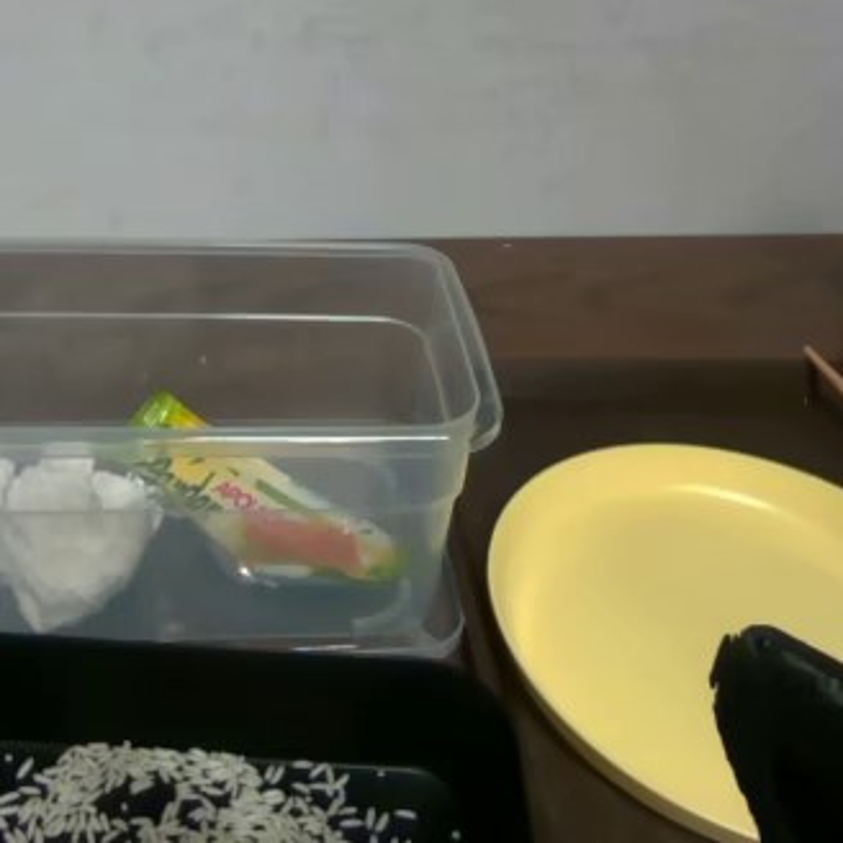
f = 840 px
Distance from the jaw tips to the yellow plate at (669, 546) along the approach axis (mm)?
209 millimetres.
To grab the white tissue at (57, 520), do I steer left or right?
Left.
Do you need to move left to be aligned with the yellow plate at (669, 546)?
Nope.
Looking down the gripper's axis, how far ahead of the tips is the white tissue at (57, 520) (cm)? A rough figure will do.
14 centimetres.
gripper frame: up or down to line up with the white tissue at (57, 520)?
Down.
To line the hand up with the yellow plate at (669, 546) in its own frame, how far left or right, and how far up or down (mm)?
Right: 139 millimetres and down: 141 millimetres.
